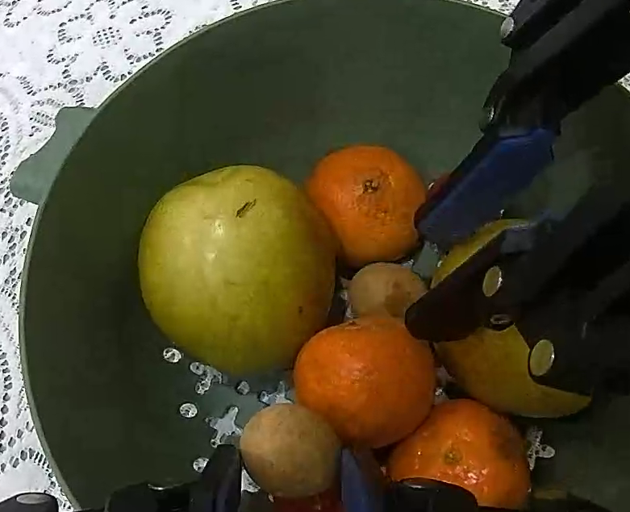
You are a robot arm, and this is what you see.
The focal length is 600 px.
I need to know: is pixel (405, 281) nearer the camera than pixel (54, 251) is? Yes or no? -> no
I need to know: is pixel (417, 90) nearer the camera than pixel (429, 313) is? Yes or no? -> no
I need to know: is pixel (135, 318) nearer the camera than pixel (144, 49) is? Yes or no? -> yes
Measure how far pixel (113, 260) and pixel (135, 318) are from each other. -> approx. 2.3 centimetres
I'd like the distance from the camera to pixel (113, 260). -> approx. 17.8 centimetres
If you stretched a string from pixel (429, 313) straight to pixel (144, 49), how long would it be? -> approx. 21.0 centimetres
